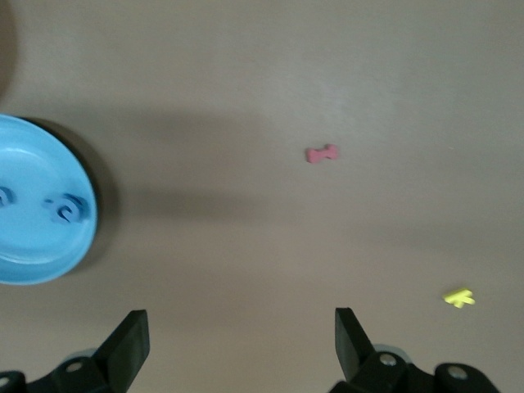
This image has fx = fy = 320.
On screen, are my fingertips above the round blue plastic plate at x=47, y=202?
No.
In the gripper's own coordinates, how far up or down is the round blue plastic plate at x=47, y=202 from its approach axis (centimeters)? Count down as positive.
-3.1
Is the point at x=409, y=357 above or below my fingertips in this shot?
Below.
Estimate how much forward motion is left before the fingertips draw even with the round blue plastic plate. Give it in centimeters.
20.6
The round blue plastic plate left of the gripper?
Yes.
